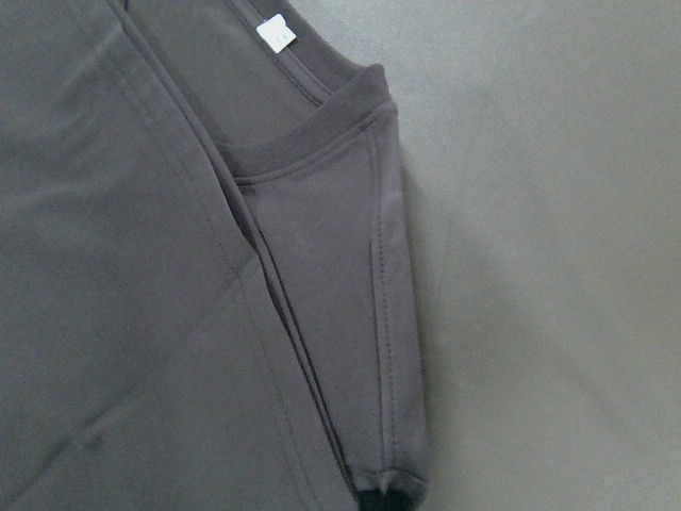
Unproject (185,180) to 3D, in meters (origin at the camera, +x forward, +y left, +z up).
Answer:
(0.245, 0.078, 0.037)

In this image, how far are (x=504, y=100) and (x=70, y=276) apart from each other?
230mm

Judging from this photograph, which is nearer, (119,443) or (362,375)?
(362,375)

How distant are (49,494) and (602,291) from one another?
0.28 meters

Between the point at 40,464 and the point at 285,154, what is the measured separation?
19.9cm

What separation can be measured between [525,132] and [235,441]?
193 mm

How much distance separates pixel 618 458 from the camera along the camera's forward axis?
200mm

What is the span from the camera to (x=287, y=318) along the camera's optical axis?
22.9 cm

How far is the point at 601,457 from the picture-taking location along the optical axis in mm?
201

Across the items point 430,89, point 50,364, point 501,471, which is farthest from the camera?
point 50,364

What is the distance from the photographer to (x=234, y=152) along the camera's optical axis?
240mm

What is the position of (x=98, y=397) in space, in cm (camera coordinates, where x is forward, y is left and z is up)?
(24.9, 12.3, -7.3)

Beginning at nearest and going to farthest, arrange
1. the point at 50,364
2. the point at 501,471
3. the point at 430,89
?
the point at 501,471, the point at 430,89, the point at 50,364

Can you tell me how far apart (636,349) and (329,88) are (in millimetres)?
176

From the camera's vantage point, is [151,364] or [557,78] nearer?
[557,78]

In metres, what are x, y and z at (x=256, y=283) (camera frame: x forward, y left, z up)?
(0.233, 0.040, -0.014)

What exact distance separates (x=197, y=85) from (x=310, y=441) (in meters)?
0.18

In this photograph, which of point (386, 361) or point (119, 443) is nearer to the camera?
point (386, 361)

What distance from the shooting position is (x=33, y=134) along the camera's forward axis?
0.26 metres

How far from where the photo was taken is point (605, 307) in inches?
8.10

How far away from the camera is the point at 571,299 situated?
8.20 inches

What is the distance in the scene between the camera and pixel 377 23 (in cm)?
23.4

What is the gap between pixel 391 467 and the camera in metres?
0.20
